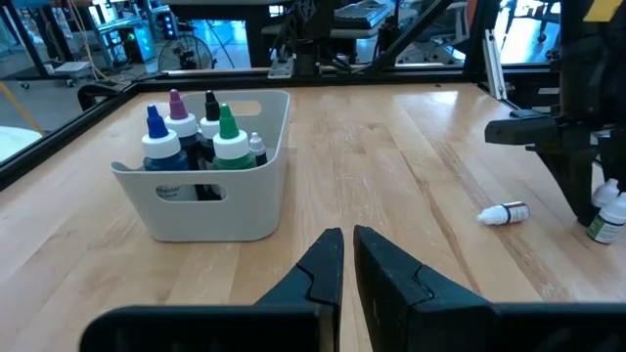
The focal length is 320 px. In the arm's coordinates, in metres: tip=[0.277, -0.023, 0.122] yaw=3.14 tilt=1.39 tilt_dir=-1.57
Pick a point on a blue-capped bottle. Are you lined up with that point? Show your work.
Blue-capped bottle: pixel (166, 156)
Where the gripper would land, going straight down: below the picture
Error right in the picture ~ -0.130 m
Error up in the picture ~ 0.144 m
Picture right, in the arm's axes = (cos(yaw), sin(yaw)) = (cos(3.14), sin(3.14)) = (-1.000, 0.002)
Picture up, in the arm's axes = (-sin(yaw), cos(yaw)) = (-0.002, -1.000)
Move = error right * picture right + error up * picture up = -0.130 * (-1.000, 0.002) + 0.144 * (-0.002, -1.000) = (0.130, -0.144) m
New position = tip + move = (0.277, -0.023) + (0.130, -0.144) = (0.407, -0.167) m
Length of the move = sqrt(0.130**2 + (-0.144)**2) = 0.194 m
Lined up (within 0.02 m)? 0.194 >= 0.02, so no
